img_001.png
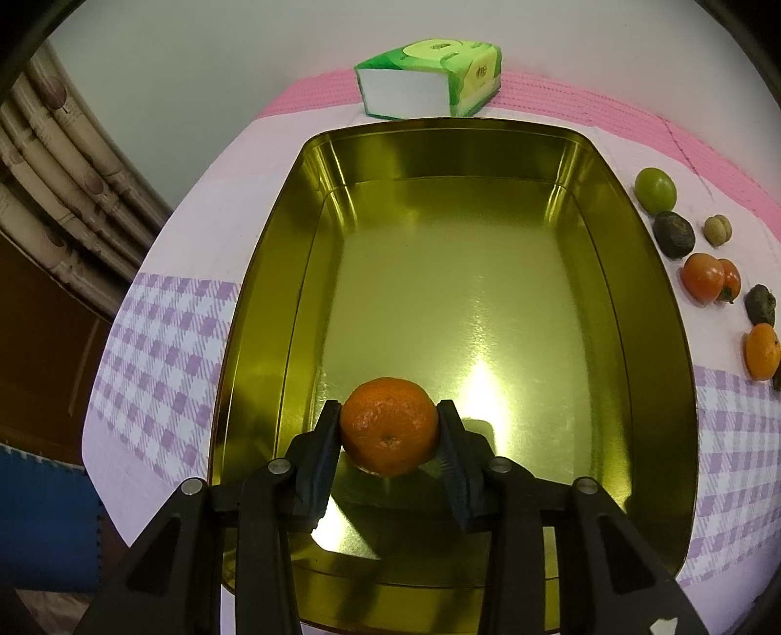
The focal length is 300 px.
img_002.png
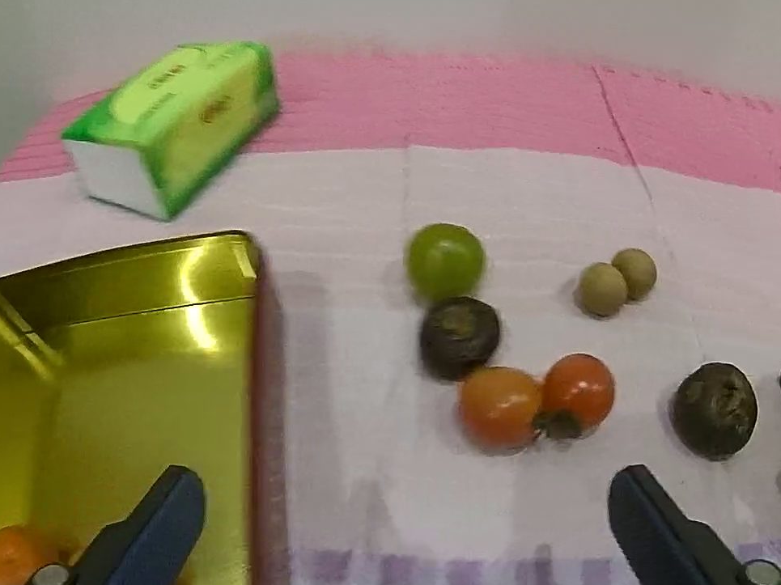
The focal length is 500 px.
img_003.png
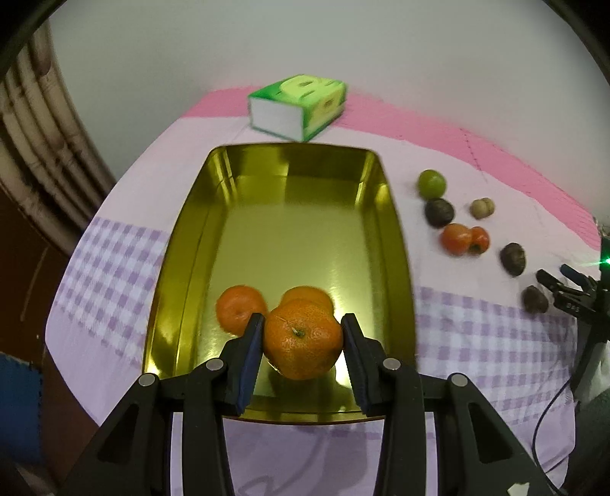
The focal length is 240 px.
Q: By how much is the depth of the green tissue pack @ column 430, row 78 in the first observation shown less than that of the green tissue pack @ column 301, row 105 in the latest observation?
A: 0.072 meters
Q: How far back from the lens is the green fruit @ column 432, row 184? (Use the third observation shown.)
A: 0.231 meters
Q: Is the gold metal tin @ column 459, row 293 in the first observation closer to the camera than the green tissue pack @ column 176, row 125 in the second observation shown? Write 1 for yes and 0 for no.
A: 1
